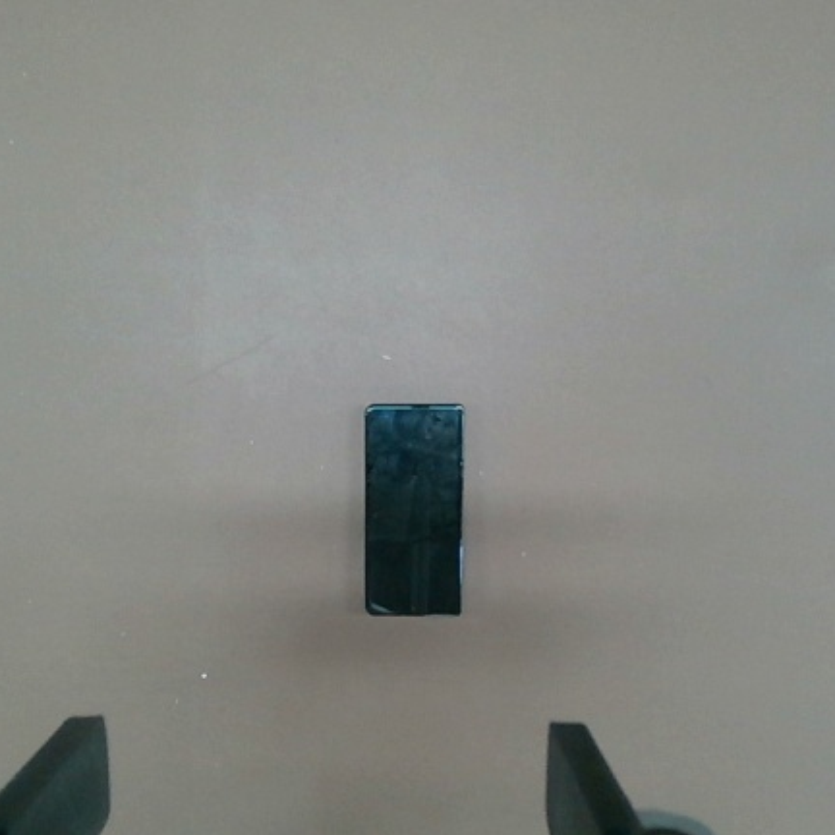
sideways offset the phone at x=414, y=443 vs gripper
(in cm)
3.7 centimeters to the right.
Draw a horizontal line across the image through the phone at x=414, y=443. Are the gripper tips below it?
Yes.
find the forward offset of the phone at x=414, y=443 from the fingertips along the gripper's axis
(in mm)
~383 millimeters.
